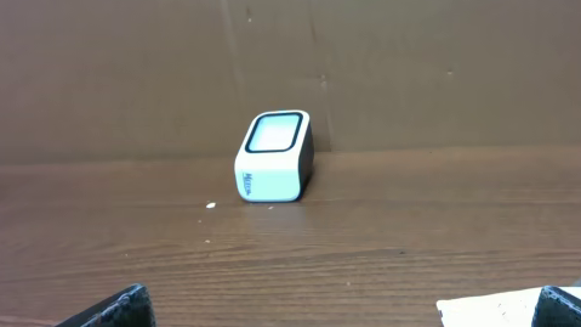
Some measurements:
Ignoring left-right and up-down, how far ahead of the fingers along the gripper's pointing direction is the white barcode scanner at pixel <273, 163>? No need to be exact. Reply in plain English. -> 39 cm ahead.
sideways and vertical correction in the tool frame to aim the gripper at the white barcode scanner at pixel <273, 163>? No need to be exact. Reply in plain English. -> The sideways and vertical offset from the gripper's axis to the white barcode scanner at pixel <273, 163> is 9 cm to the left and 14 cm down.
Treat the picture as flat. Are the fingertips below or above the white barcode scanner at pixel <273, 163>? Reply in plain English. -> The fingertips appear below the white barcode scanner at pixel <273, 163> in the picture.
